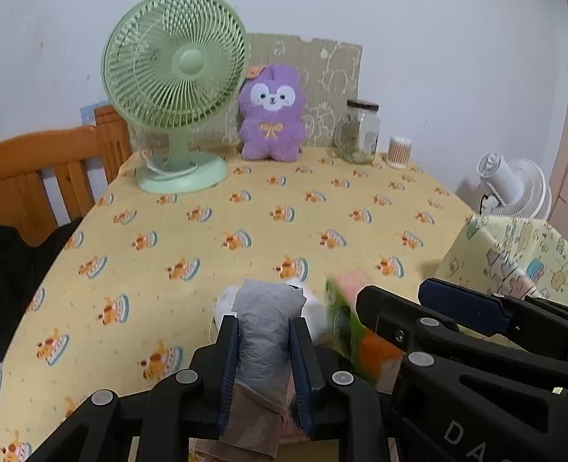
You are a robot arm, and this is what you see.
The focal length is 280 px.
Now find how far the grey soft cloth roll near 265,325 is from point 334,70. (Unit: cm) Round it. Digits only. 65
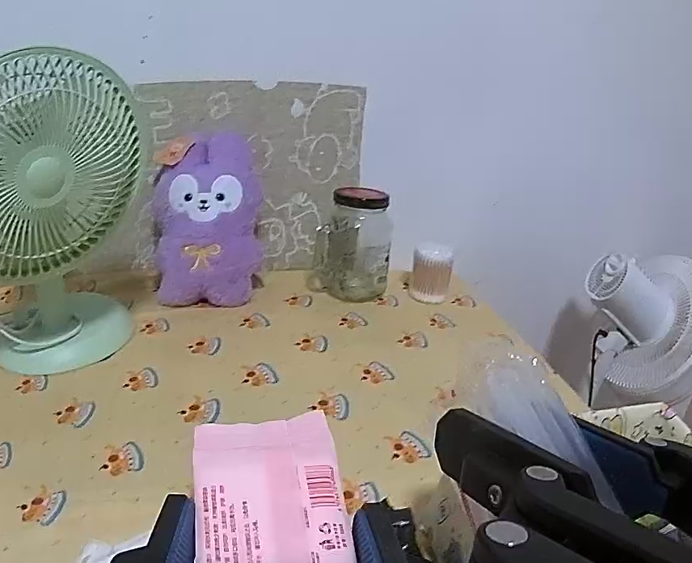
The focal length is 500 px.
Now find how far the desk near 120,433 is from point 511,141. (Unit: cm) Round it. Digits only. 70
